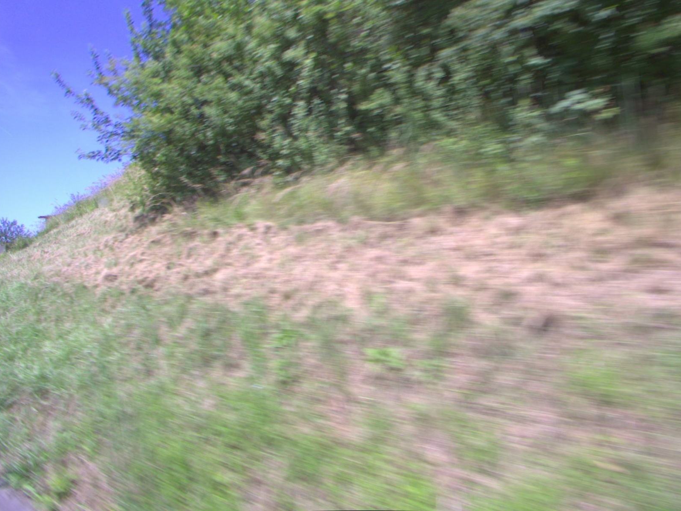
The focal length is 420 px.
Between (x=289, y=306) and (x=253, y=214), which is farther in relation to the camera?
(x=253, y=214)

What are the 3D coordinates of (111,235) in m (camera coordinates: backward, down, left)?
(-8.03, -0.36, 4.24)

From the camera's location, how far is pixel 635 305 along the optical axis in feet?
7.40

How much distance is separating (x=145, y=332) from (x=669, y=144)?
4.66 meters

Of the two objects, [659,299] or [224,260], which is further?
[224,260]

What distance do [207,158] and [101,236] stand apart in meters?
3.53

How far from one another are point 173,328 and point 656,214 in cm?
408

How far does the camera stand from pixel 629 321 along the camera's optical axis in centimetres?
210

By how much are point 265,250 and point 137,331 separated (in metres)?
1.52

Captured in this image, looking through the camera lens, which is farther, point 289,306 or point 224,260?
point 224,260

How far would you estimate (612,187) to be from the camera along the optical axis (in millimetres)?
3165

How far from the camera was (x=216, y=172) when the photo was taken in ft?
21.4

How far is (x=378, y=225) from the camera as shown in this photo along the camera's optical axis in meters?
4.04

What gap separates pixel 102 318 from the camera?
16.1 ft

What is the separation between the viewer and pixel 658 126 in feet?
10.7

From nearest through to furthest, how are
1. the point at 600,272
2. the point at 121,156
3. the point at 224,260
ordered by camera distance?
the point at 600,272
the point at 224,260
the point at 121,156

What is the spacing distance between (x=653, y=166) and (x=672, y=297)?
1.37 metres

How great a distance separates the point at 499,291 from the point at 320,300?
4.63 ft

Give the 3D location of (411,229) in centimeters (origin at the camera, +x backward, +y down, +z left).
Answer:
(-393, -24, -68)

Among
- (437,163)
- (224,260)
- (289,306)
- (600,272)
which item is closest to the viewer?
(600,272)

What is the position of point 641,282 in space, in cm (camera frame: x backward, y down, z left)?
(-240, 16, -180)

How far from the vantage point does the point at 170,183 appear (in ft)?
24.5

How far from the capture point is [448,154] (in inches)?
175
